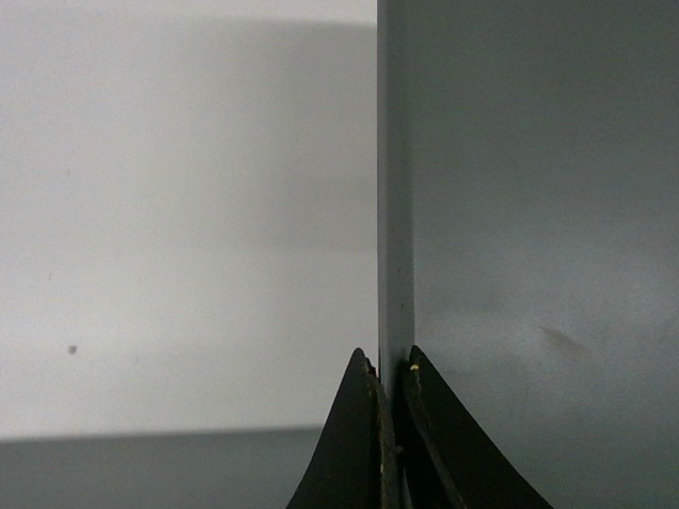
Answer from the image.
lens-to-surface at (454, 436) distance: 7.4 cm.
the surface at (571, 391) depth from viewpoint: 10.7 cm.
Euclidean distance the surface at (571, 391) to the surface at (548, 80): 7.5 cm.
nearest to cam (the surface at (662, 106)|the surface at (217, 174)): The surface at (662, 106).
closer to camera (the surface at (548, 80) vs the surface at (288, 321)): The surface at (548, 80).
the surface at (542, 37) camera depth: 12.6 cm.
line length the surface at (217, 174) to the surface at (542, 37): 17.3 cm.
